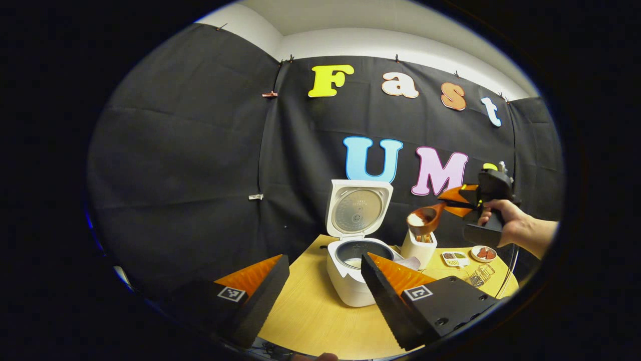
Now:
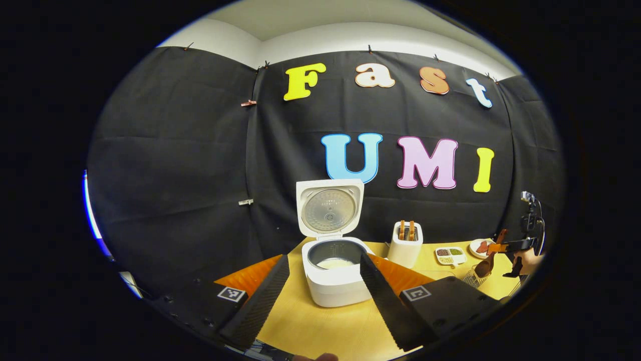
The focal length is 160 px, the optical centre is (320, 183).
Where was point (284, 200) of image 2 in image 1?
[297, 197]
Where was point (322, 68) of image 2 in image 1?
[350, 70]
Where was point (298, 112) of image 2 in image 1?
[321, 110]
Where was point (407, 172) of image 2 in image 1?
[422, 180]
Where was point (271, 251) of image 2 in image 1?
[277, 251]
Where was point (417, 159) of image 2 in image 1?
[431, 168]
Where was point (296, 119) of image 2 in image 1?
[319, 117]
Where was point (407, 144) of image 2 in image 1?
[424, 154]
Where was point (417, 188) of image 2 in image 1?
[429, 196]
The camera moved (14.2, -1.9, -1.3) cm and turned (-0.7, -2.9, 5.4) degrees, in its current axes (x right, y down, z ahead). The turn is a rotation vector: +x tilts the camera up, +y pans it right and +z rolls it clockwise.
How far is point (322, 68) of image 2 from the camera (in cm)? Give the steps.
Same point in image 1: (350, 70)
Lens distortion: too large to triangulate
Depth: about 79.4 cm
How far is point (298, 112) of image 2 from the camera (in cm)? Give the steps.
Same point in image 1: (321, 110)
Lens distortion: too large to triangulate
Depth: about 88.0 cm
